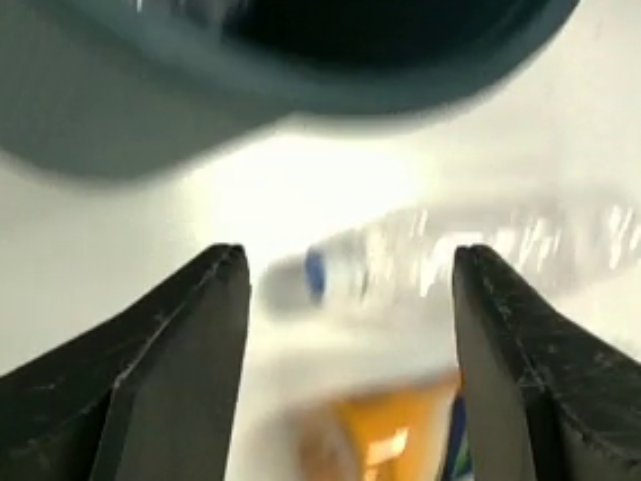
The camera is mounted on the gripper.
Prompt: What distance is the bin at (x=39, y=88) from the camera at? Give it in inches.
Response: roughly 11.8 inches

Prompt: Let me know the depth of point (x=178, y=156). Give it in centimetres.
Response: roughly 35.7 centimetres

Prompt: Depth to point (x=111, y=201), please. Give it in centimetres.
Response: roughly 44.2 centimetres

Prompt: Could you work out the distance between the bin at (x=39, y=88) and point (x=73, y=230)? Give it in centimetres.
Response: roughly 14.2 centimetres

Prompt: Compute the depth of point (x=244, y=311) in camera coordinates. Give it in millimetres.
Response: roughly 151 millimetres

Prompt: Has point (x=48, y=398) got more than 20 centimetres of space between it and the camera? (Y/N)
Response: N

